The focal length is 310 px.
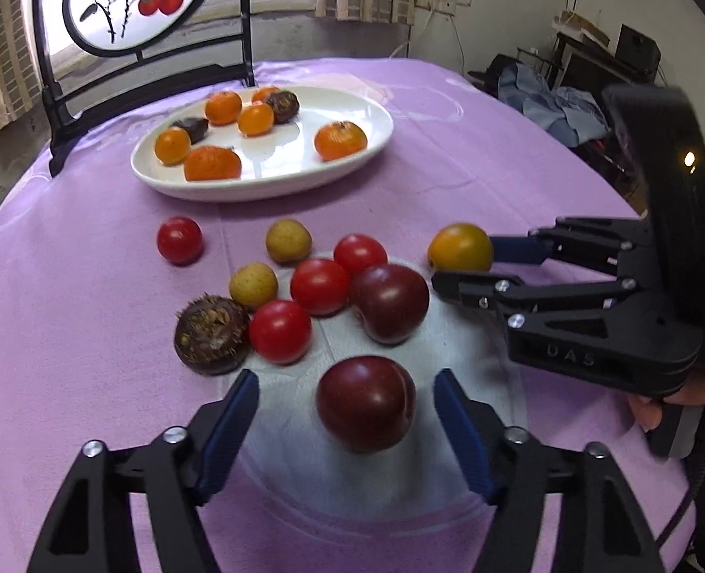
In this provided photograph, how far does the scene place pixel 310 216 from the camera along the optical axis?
0.212 meters

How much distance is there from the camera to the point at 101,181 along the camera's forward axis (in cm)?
23.5

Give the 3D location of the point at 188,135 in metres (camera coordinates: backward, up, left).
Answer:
(-0.237, 0.147, 0.156)

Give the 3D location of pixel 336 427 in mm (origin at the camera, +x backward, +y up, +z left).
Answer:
(-105, -52, 6)

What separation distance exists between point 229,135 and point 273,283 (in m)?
0.224

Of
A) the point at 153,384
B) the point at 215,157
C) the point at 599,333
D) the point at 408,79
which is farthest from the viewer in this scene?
the point at 408,79

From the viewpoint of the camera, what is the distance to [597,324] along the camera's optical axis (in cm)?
8.5

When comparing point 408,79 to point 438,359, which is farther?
point 408,79

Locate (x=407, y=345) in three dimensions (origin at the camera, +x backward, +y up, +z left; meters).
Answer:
(-0.157, -0.031, -0.029)

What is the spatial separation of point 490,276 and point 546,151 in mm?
351

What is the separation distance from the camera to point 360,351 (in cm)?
15.3

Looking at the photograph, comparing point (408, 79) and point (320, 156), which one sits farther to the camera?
point (408, 79)

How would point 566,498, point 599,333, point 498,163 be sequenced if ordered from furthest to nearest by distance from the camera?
point 498,163 > point 599,333 > point 566,498

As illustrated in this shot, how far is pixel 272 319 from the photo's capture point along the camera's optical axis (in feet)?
0.431

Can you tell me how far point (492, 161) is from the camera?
29.3 cm

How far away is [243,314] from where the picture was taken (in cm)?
14.4

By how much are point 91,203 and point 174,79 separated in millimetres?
272

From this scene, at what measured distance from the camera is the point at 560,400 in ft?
0.453

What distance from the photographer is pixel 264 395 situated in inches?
5.30

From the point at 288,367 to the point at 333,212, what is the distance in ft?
0.391

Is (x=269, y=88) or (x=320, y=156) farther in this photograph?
(x=269, y=88)

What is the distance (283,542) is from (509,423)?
0.122 m

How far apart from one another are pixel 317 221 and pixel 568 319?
167 mm
